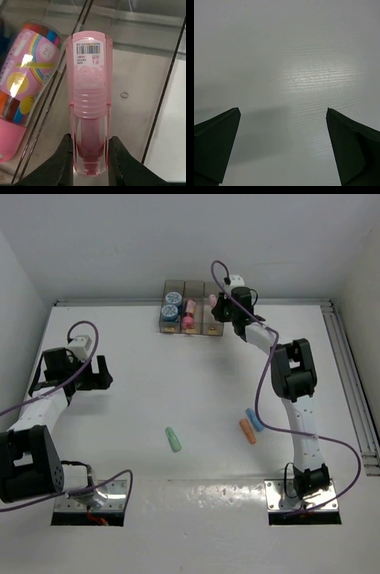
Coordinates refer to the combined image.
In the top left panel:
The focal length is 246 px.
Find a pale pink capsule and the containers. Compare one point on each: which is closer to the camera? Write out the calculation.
Pale pink capsule: pixel (91, 78), depth ≈ 13.8 cm
Containers: pixel (145, 71), depth ≈ 23.5 cm
Comparison: 13.8 < 23.5
Closer: pale pink capsule
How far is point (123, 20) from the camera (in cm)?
27.1
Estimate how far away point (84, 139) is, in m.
0.144
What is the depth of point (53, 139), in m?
0.231
